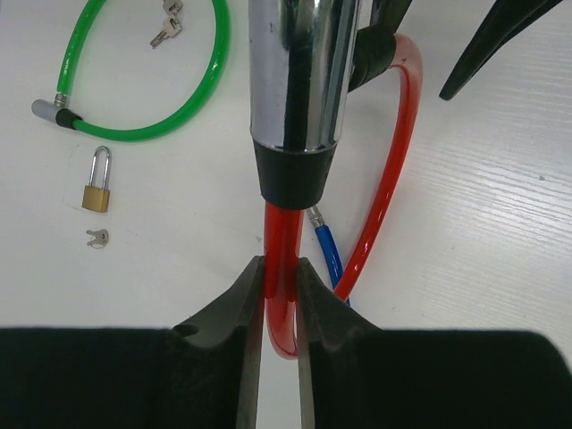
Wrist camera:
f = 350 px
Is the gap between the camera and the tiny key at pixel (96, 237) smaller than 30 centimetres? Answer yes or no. No.
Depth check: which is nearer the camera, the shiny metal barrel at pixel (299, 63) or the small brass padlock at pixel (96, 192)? The shiny metal barrel.
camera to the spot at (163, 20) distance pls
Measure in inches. 13.9 inches.
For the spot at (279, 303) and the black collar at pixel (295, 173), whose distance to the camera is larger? The spot at (279, 303).
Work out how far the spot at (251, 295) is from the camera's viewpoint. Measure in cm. 9.8 centimetres.
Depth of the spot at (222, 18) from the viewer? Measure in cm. 31.8 centimetres.
